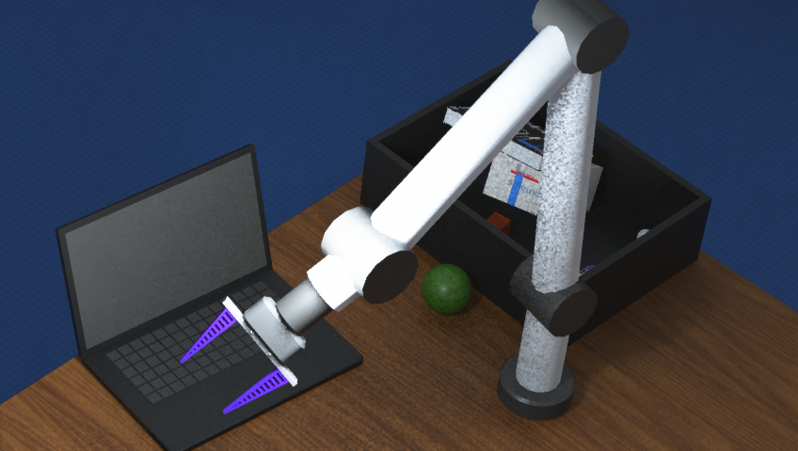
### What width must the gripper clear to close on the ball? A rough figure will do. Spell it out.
Seven centimetres

